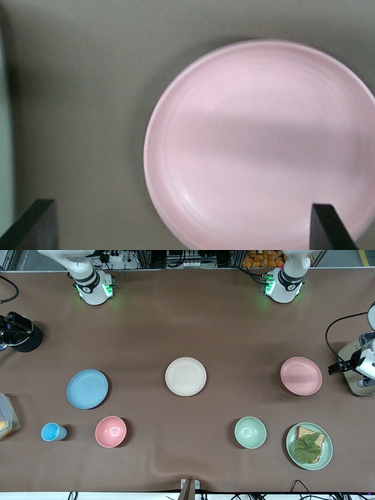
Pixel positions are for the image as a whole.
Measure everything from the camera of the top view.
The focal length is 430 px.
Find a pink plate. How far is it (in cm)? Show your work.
Location: (270, 153)
Opposite edges: (161, 219), (371, 92)
Size in the image = √((371 - 161)² + (219 - 92)²) = 245 px
Physical size ≈ 20.3 cm
Distance from the camera = focal length × physical size / size in the image = 430 × 20.3 / 245 = 35.6 cm
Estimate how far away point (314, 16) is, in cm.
34.5
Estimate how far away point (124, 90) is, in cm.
36.3
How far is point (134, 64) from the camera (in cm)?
35.9
